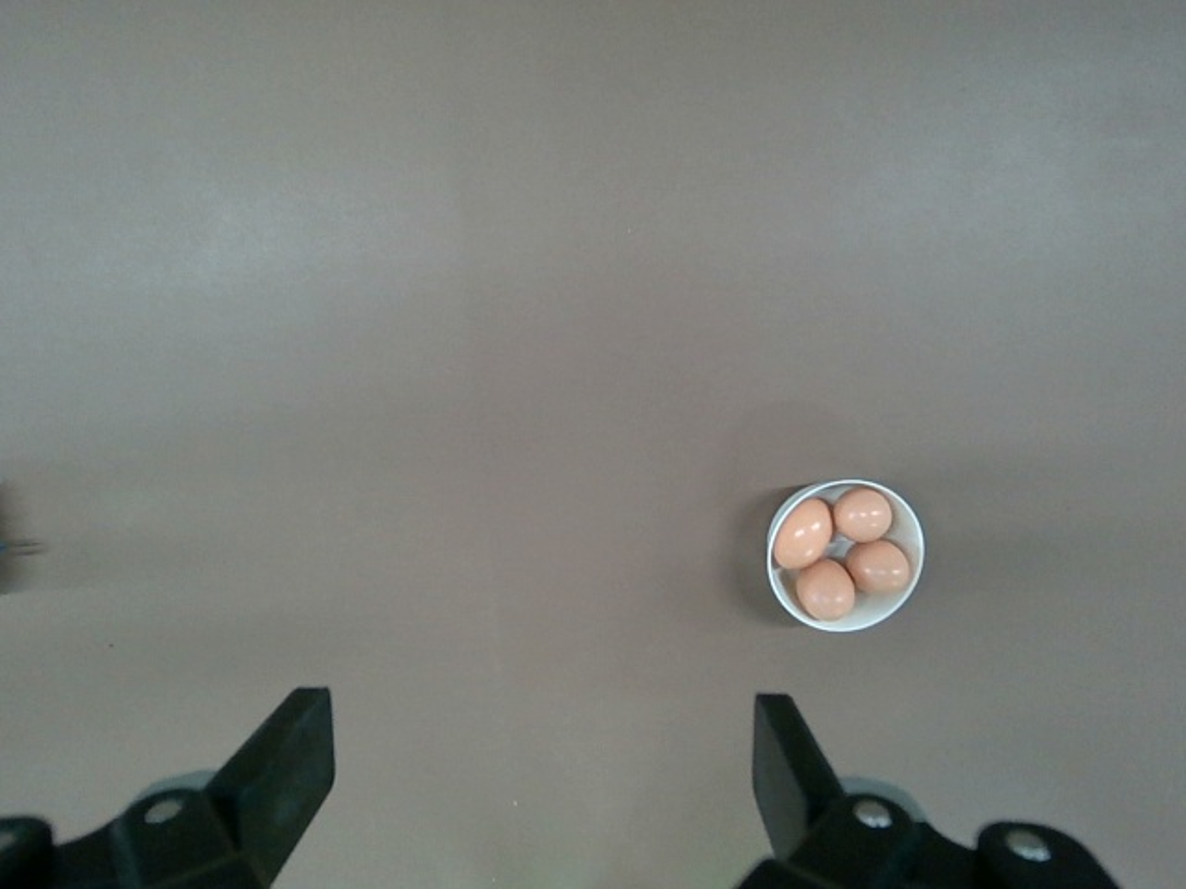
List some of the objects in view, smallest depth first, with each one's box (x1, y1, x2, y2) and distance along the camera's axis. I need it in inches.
- brown egg: [832, 487, 893, 543], 20.9 in
- brown egg: [845, 541, 912, 593], 21.1 in
- brown egg: [795, 559, 854, 620], 21.1 in
- brown egg: [773, 498, 832, 570], 21.2 in
- white bowl: [765, 480, 925, 632], 21.5 in

